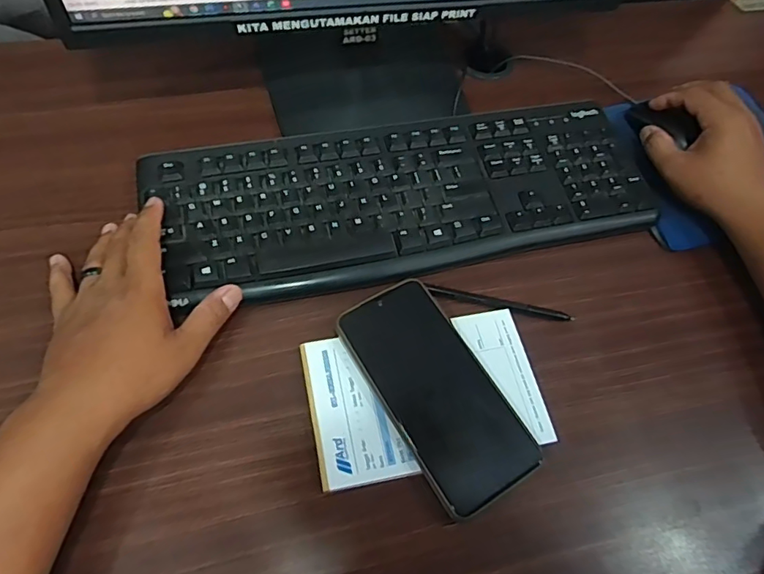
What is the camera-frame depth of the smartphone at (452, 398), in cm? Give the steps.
Edge pixels: (373, 296), (504, 493)
Real size across the view ≈ 17.0 cm
Size in the image = sqrt((504 - 373)^2 + (493 - 296)^2) = 237 px
Focal length ≈ 520 px
Depth = focal length * real size / size in the image = 520 * 17.0 / 237 = 37.3 cm
